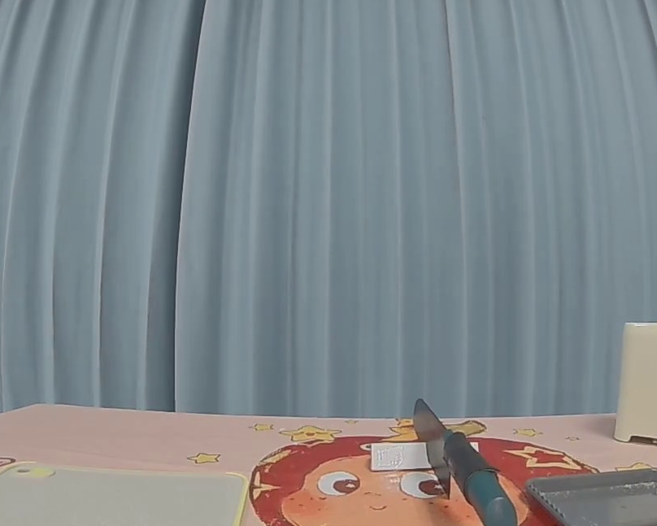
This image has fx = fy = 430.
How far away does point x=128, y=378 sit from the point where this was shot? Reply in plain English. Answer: Point x=128, y=378 sits 3.8 ft from the camera.
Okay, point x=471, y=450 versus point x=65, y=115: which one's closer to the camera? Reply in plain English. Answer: Depth-wise, of point x=471, y=450 and point x=65, y=115, the nearer is point x=471, y=450.
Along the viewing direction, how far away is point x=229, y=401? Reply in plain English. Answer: Point x=229, y=401 lies at roughly 3.7 ft from the camera.
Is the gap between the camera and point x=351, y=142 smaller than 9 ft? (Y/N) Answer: Y
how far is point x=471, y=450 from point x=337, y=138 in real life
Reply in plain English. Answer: Straight-line distance, point x=337, y=138 to point x=471, y=450: 3.5 ft.
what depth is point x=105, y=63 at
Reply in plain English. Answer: From the lens, point x=105, y=63 is about 4.3 ft away.
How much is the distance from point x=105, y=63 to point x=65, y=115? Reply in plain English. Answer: A string stretched from point x=105, y=63 to point x=65, y=115 would measure 0.7 ft.
